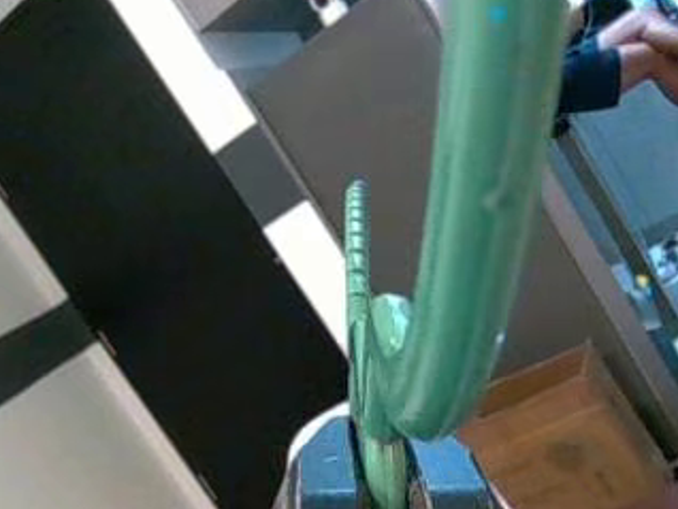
- Say whether the point at (431, 486) sits closer to the lens than the point at (453, 235) does.
- No
- camera to the point at (440, 395) distance pls
- Approximately 65 mm
- Has the point at (425, 414) got more than 160 mm of space between it and the camera?
- No
- Where along the depth axis is the point at (487, 309), counting from the camera?
- Approximately 61 mm
- Taking depth into account, what's the distance between the point at (431, 486) and the point at (440, 395)?
- Approximately 19 mm
